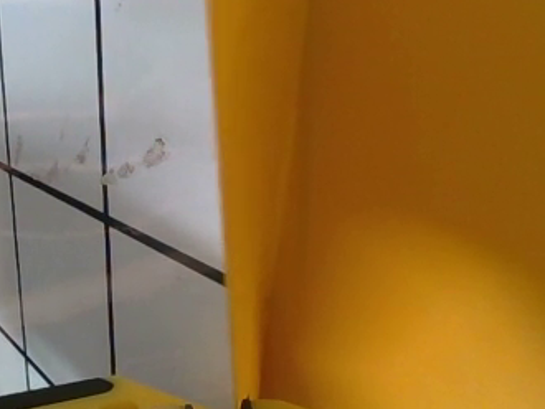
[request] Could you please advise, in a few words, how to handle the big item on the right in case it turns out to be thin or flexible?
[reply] Grip it gently by its edge.
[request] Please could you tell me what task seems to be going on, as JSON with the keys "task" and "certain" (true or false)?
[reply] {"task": "possibly approaching or handling a large yellow-orange object near a tiled surface", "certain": false}
[request] What's the additional depth of the surface at x=167, y=48 compared with the surface at x=537, y=233?
[reply] About 7.5 cm
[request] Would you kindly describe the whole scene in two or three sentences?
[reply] A large, smooth yellow-orange surface fills the right side of the view, with a brighter upright edge along its left. To the left are pale tiles with dark lines between them and some brownish smudges. Yellow and black parts, probably the gripper's, show along the bottom edge.
